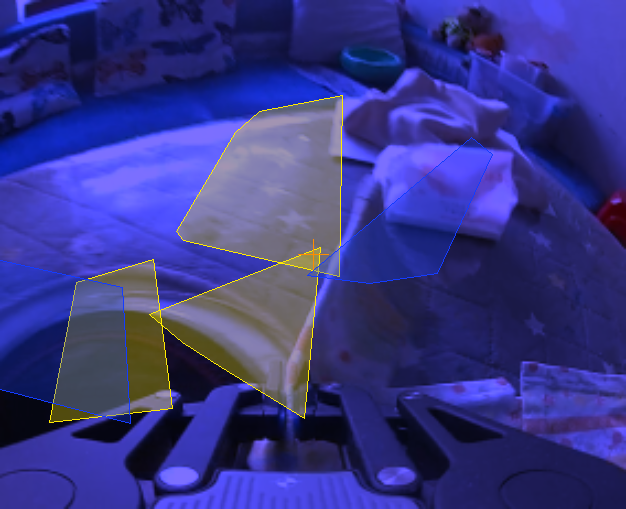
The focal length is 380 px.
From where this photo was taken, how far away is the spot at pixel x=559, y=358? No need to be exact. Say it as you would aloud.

twenty-five centimetres

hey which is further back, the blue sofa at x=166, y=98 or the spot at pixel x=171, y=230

the blue sofa at x=166, y=98

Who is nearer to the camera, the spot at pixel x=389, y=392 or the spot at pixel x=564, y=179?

the spot at pixel x=389, y=392

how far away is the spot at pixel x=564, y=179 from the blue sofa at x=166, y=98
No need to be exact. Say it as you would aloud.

one hundred fifty-two centimetres

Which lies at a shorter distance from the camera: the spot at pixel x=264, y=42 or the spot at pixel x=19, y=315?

the spot at pixel x=19, y=315

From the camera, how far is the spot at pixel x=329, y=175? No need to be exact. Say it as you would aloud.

thirty-seven centimetres

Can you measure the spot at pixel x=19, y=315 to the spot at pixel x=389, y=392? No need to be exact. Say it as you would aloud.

twenty-six centimetres

